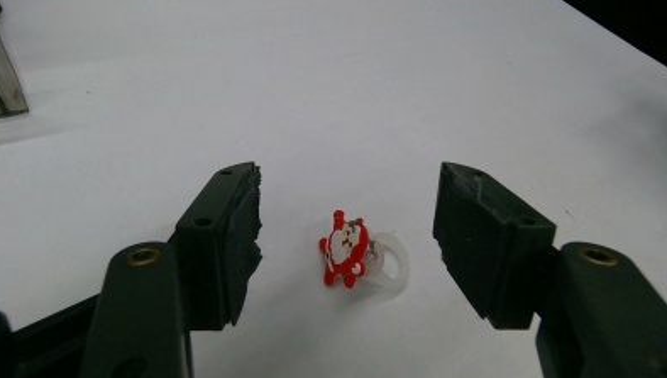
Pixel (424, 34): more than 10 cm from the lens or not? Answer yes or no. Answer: Yes
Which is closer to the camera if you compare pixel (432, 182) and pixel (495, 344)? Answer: The closer one is pixel (495, 344).
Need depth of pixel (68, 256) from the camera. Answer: 11.3 cm, roughly.
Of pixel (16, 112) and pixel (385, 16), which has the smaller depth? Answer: Pixel (16, 112).
